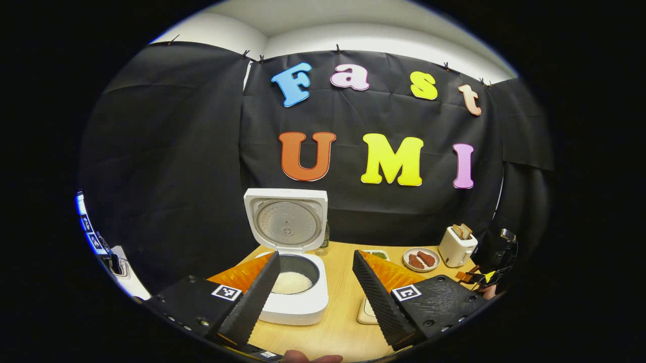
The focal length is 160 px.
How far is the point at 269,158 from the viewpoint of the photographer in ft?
2.680

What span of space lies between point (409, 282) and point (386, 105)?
0.862 meters

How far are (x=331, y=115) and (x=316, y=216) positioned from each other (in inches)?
23.70

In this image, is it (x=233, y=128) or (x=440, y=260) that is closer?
(x=440, y=260)

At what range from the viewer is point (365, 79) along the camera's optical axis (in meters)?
0.674

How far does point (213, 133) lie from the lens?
0.626 metres

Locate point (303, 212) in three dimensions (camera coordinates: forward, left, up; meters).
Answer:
(0.409, 0.052, -0.082)

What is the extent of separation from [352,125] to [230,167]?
68.2 centimetres

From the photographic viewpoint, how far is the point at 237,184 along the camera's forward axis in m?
0.811

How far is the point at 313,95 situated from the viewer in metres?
0.740

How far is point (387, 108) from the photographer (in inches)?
27.39

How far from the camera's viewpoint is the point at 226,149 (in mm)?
719

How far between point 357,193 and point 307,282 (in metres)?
0.525

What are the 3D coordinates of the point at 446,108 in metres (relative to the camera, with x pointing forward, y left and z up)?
(0.607, -0.700, 0.494)

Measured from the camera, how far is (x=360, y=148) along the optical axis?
76.0 centimetres

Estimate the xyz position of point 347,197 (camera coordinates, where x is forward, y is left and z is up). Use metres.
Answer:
(0.792, -0.121, -0.072)

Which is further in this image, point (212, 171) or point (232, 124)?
point (232, 124)

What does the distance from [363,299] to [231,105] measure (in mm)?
1143

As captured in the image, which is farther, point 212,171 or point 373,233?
point 373,233

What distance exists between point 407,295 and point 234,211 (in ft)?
2.997

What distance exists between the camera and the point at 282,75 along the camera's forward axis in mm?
733
